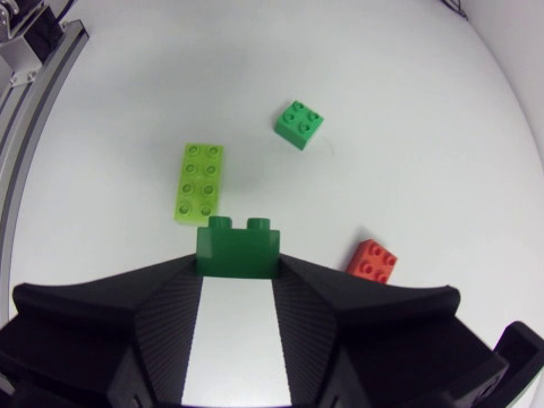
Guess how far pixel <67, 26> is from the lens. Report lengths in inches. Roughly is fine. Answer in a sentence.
Measured from the camera, pixel <67, 26> is 8 in away.
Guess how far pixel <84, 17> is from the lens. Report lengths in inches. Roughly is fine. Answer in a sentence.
Measured from the camera, pixel <84, 17> is 10 in away.
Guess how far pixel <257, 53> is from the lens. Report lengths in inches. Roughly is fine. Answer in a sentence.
Measured from the camera, pixel <257, 53> is 10 in away.
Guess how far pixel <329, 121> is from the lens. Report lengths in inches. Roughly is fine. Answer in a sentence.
Measured from the camera, pixel <329, 121> is 9 in away.
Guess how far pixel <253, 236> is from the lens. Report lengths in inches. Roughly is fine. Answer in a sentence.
Measured from the camera, pixel <253, 236> is 4 in away.
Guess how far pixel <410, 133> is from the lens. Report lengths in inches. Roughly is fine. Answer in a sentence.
Measured from the camera, pixel <410, 133> is 10 in away.
